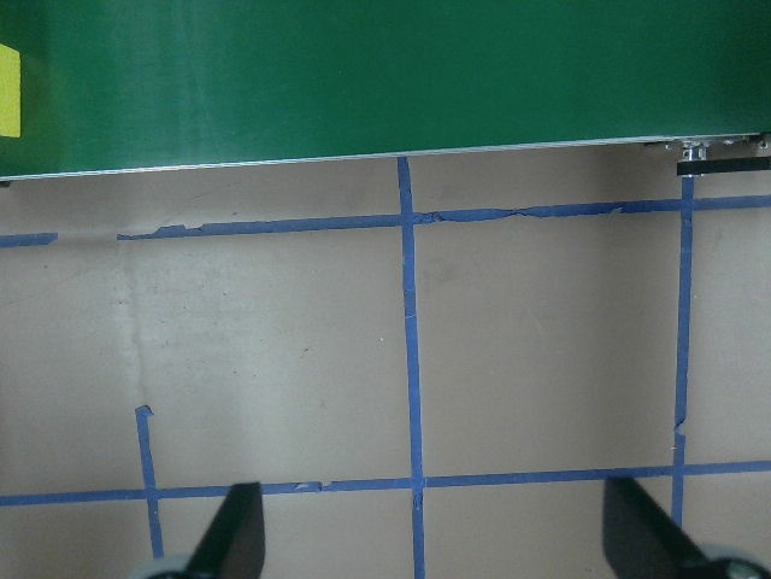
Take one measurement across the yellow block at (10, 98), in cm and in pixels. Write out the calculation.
Real size ≈ 6.1 cm
Endpoints: (10, 48), (10, 135)
Apparent size = 135 − 48 = 87 px
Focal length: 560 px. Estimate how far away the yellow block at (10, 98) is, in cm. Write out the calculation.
Distance from the camera = focal length × real size / apparent size = 560 × 6.1 / 87 = 39.3 cm
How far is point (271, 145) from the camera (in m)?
0.403
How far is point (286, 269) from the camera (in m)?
0.502
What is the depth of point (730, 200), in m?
0.492
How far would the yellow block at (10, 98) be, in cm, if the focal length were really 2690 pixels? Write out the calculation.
Distance from the camera = focal length × real size / apparent size = 2690 × 6.1 / 87 = 188.6 cm
